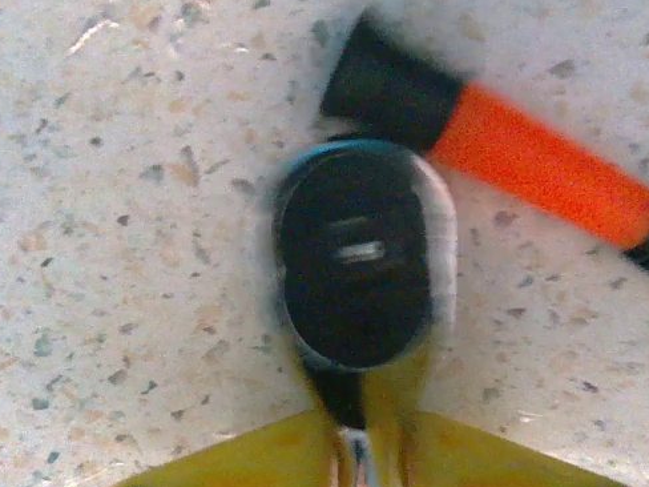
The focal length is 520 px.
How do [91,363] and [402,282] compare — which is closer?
[402,282]

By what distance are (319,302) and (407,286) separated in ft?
0.04

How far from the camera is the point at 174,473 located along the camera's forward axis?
7.0 cm

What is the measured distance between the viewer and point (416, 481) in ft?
0.23

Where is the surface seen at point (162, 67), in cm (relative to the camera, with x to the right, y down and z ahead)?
(-2.4, -2.6, 7.9)

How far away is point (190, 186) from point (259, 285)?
19mm

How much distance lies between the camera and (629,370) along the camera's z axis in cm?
8.4

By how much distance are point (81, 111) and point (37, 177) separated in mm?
13

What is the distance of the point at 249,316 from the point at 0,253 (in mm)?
43

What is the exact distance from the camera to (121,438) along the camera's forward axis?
0.10 metres

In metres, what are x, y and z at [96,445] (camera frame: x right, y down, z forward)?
(-0.042, 0.037, 0.098)

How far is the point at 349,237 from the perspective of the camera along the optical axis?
7.1cm

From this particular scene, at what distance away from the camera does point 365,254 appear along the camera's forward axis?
0.232ft

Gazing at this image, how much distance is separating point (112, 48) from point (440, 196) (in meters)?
0.05

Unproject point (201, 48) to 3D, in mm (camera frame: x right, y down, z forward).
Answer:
(-18, -29, 78)

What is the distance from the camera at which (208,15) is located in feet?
0.25

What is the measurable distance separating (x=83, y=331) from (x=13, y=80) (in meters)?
0.04

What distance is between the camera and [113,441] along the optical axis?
0.319 feet

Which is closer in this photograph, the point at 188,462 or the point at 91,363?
the point at 188,462

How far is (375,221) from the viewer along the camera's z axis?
2.77 inches
